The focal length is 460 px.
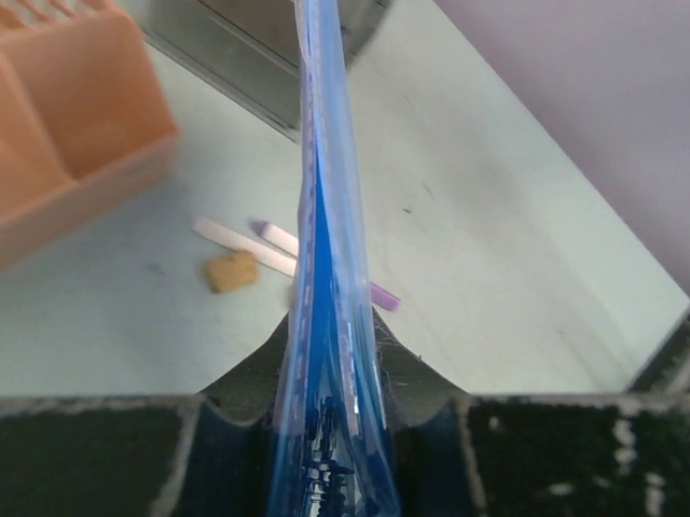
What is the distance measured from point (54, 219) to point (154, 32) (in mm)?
216

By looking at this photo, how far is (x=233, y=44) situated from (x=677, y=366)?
1.824 ft

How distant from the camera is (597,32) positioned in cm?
64.1

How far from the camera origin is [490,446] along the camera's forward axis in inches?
1.28

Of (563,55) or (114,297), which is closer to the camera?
(114,297)

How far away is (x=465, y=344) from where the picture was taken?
1.256ft

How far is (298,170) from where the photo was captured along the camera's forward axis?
0.40 m

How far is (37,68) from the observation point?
10.06 inches

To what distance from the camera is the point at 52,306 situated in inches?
10.10

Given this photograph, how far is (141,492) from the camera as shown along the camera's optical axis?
0.100 ft

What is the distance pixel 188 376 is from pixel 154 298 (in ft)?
0.17

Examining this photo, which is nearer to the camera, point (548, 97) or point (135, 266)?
point (135, 266)

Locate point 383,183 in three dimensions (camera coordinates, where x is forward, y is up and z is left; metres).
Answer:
(0.446, 0.072, -0.037)

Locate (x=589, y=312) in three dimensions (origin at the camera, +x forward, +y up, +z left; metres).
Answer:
(0.485, -0.057, -0.256)

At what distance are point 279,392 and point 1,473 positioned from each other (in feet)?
0.17

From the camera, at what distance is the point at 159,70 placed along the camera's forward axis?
390mm

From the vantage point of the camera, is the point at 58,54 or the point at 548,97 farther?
the point at 548,97

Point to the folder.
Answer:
[323, 215]
